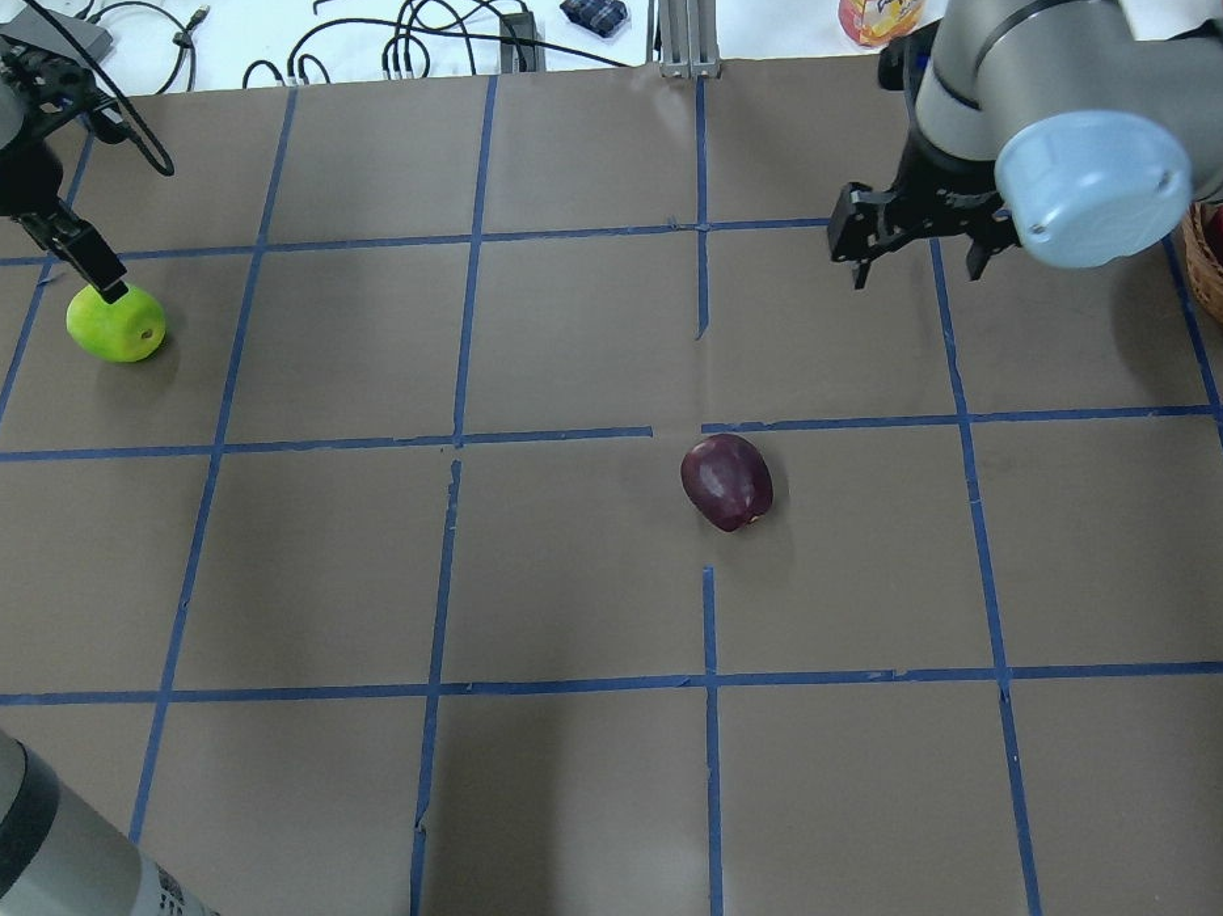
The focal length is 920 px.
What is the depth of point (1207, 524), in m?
0.825
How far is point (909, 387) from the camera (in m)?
0.892
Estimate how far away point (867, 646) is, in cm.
79.2
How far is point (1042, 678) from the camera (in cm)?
77.3
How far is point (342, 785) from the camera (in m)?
0.768
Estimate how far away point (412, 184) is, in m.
1.035
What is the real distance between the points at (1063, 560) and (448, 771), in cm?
56.3
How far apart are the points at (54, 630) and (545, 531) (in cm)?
45.5
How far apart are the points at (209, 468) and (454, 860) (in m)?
0.449
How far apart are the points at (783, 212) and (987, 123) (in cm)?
53.3
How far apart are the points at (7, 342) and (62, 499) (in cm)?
21.8
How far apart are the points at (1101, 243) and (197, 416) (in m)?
0.843
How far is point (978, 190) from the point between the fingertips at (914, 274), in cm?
15.1
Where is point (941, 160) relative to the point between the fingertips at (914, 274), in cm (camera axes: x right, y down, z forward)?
-2.1, -4.4, -15.3
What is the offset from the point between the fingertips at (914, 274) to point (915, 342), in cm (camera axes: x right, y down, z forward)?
4.6, 3.5, 17.8
